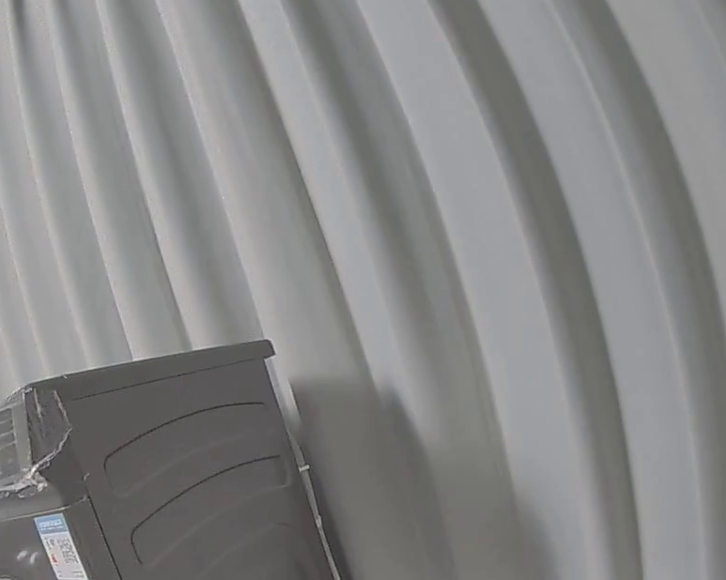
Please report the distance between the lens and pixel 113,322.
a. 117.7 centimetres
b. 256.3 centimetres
a.
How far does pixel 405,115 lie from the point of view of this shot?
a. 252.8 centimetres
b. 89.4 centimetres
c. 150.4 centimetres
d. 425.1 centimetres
b.
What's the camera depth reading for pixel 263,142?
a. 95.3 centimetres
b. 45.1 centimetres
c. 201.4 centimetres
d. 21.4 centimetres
a.
